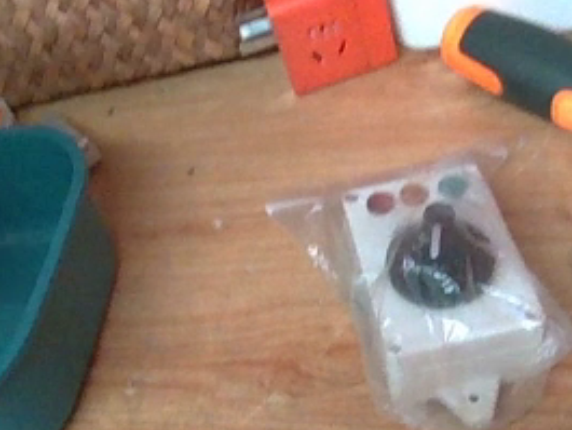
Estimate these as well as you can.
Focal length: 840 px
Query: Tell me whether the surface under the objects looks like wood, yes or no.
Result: Yes, the surface has a wood-like grain.
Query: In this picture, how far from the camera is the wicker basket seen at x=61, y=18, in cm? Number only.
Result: 46.4
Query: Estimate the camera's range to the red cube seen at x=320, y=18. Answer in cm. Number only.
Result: 42.6
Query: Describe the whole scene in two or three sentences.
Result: Several objects sit on a light brown wooden surface, with a white control box wrapped in clear plastic at the right and a teal container at the left edge. Along the back are a brown woven item, an orange-red block with socket-like slots, and a black and orange handle. The image is slightly blurry.
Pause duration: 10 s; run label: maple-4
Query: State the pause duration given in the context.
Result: The pause duration is 10 s.
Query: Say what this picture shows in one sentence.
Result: A wooden surface holds a white box with a black knob in a clear plastic bag, along with a teal container, an orange-red socket-like block, a woven item and a black and orange handle.
